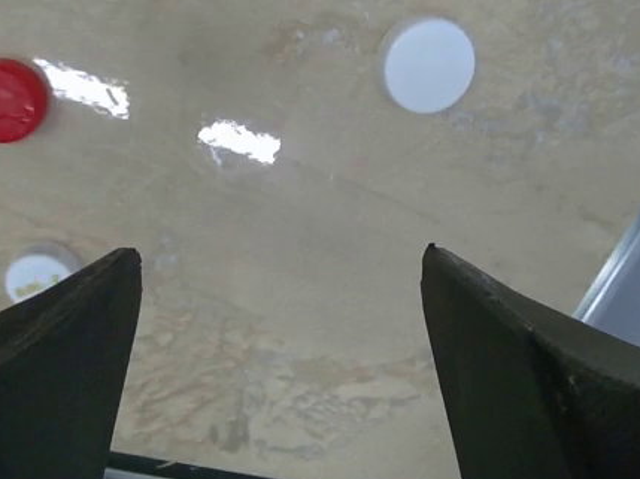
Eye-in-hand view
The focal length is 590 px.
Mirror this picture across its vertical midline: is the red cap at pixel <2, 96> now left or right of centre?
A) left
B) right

B)

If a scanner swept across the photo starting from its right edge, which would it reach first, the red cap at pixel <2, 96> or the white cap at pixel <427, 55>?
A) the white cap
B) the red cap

A)

